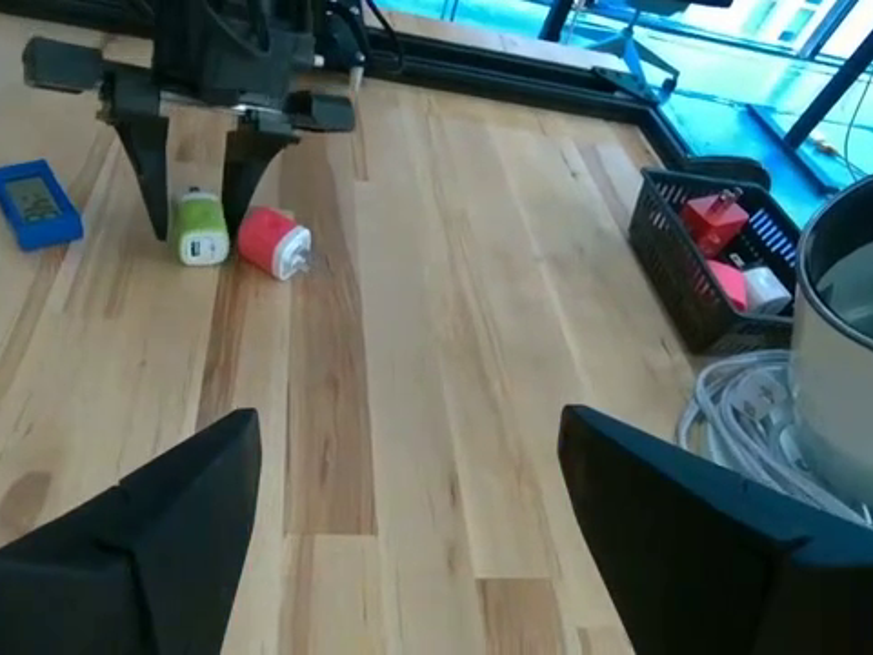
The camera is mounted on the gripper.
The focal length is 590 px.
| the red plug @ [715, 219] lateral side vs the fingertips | Right. |
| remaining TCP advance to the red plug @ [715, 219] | 0.320 m. |
